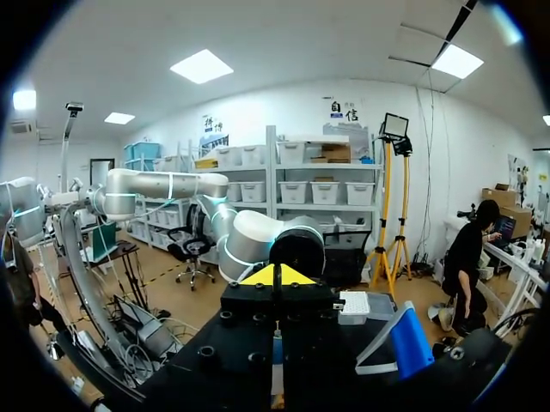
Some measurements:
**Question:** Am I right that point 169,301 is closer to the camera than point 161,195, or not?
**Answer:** nope

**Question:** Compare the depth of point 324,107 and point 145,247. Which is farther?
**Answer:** point 145,247

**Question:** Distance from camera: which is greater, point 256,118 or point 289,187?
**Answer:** point 256,118

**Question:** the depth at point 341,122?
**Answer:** 208 cm

